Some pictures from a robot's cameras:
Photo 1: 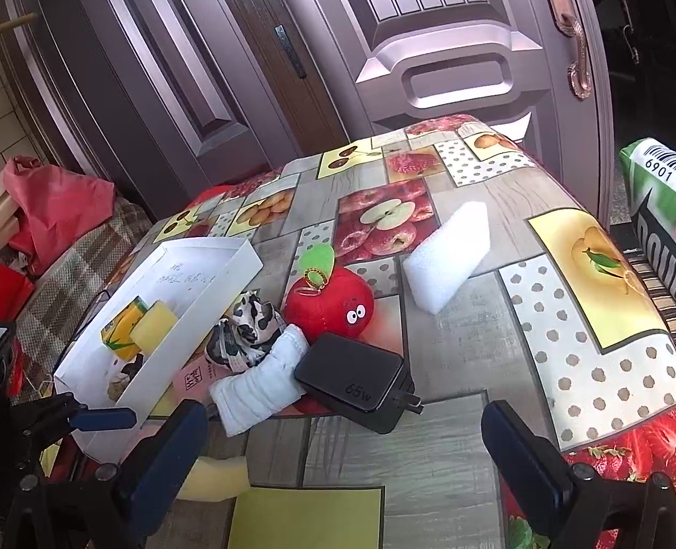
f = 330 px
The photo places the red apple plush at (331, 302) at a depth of 23.2 cm.
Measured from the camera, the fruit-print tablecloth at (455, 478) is 14.7 cm away.
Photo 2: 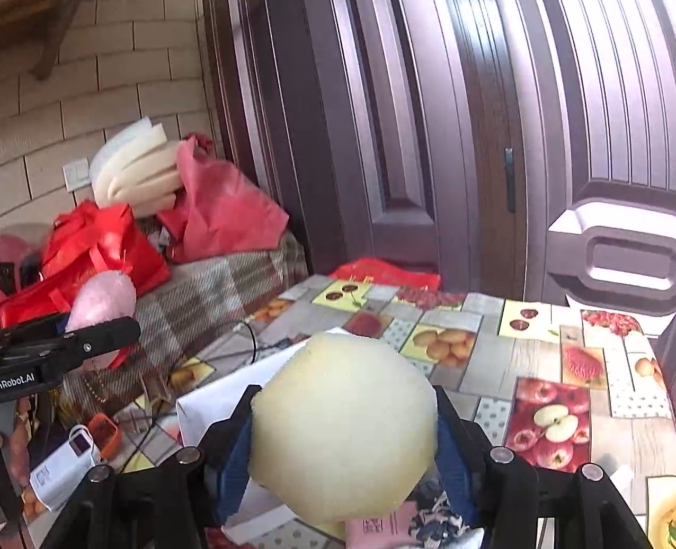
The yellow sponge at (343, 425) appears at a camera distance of 8.9 cm.
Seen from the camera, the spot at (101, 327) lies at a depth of 15.4 cm.
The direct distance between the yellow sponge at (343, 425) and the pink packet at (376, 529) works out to 24.2 cm.
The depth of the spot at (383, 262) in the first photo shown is 31.8 cm.
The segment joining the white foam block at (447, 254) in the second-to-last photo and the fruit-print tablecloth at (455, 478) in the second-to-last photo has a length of 15.3 cm.
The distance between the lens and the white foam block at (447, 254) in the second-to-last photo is 23.1 cm.
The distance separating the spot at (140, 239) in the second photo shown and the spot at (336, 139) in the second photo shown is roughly 66.4 cm.
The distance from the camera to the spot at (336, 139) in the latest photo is 100.0 cm.
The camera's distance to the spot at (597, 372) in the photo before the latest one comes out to 14.9 cm.
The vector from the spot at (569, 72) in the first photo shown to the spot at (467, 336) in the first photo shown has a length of 87.9 cm.
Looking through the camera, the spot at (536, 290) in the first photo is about 21.8 cm away.
